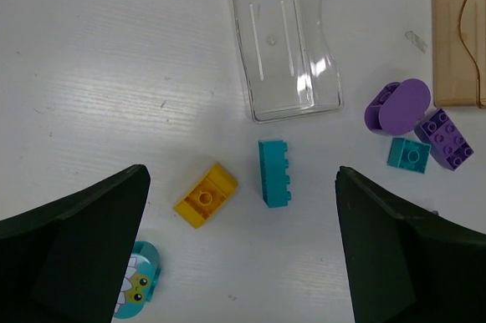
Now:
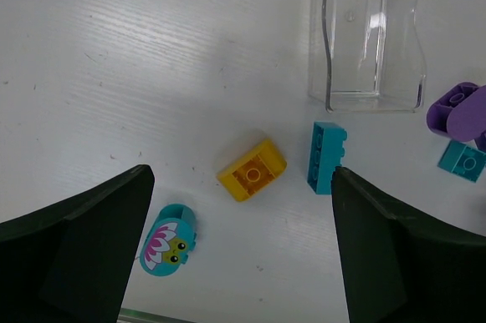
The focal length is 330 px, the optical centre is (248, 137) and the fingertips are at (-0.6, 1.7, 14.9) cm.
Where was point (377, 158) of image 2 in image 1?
[326, 166]
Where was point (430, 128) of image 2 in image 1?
[370, 129]
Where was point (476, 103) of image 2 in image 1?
[401, 97]
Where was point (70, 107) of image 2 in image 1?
[24, 160]
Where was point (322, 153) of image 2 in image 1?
[266, 167]
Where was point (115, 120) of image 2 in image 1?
[67, 167]
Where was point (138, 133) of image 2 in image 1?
[91, 175]
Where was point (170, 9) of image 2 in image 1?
[107, 58]
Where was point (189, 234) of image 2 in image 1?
[150, 268]
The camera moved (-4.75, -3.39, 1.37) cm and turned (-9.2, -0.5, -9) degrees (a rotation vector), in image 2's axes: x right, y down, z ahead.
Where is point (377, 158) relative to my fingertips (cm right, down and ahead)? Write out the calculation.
In image 1: (326, 166)
Lens distortion: small
With the camera's turn undone = (326, 166) rotated by (9.2, 0.5, 9) degrees = (327, 125)
Shift in x = 327 - 377 = -50 px
Pixels from centre = 327 - 248 = 79 px
Depth = (focal length * move right - pixels from centre * move ahead) / shift = (330 * (-4.75) - 79 * 1.37) / (-50) = (-1567.5 - 108.23) / (-50) = -1675.73 / (-50) = 33.5 cm
Right of the camera = (x - centre x) * depth / focal length = (377 - 248) * 33.5 / 330 = 13.1 cm
Down from the camera = (y - centre y) * depth / focal length = (158 - 137) * 33.5 / 330 = 2.1 cm
Offset = (right, down, depth) - fingertips = (13.1, 2.1, 33.5) - (-0.6, 1.7, 14.9) = (13.7, 0.4, 18.6) cm
Between the fingers? no
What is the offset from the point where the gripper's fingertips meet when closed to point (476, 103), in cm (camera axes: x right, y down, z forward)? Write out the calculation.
In image 1: (401, 97)
Lens distortion: small
With the camera's turn undone = (401, 97) rotated by (9.2, 0.5, 9) degrees = (417, 68)
Shift in x = 417 - 476 = -59 px
Pixels from centre = 417 - 248 = 169 px
Depth = (focal length * move right - pixels from centre * move ahead) / shift = (330 * (-4.75) - 169 * 1.37) / (-59) = (-1567.5 - 231.53) / (-59) = -1799.03 / (-59) = 30.5 cm
Right of the camera ~ 21.4 cm
Down from the camera ~ -3.2 cm
Offset = (right, down, depth) - fingertips = (21.4, -3.2, 30.5) - (-0.6, 1.7, 14.9) = (22.0, -4.9, 15.6) cm
Between the fingers? no
